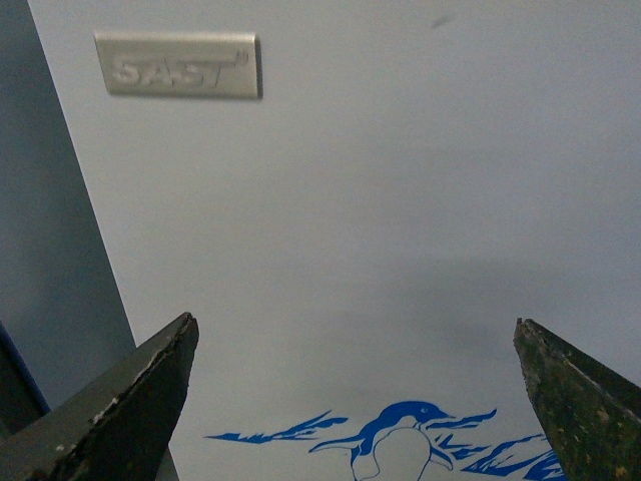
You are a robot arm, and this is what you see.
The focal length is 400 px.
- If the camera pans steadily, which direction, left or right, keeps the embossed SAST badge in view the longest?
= left
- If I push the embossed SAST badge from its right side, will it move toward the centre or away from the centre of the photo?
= away from the centre
